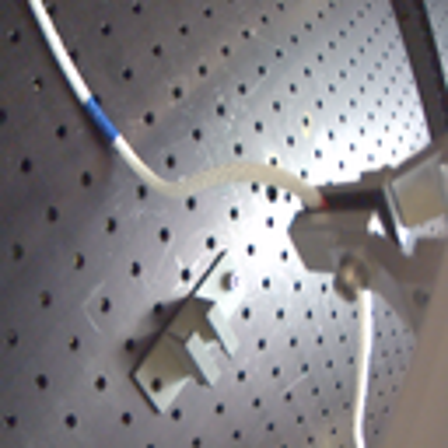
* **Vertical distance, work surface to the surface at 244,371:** 0 millimetres
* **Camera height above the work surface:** 205 millimetres
